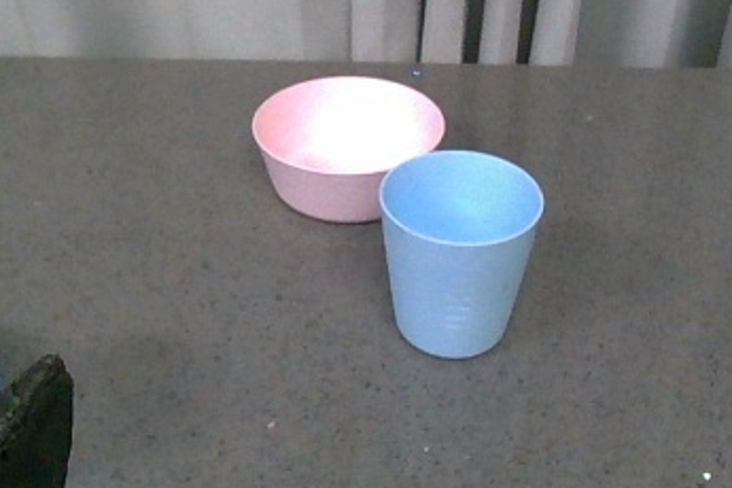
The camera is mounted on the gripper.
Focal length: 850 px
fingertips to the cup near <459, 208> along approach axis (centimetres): 29.6
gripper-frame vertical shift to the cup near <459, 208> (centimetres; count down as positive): 15.9
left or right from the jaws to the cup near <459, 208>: right
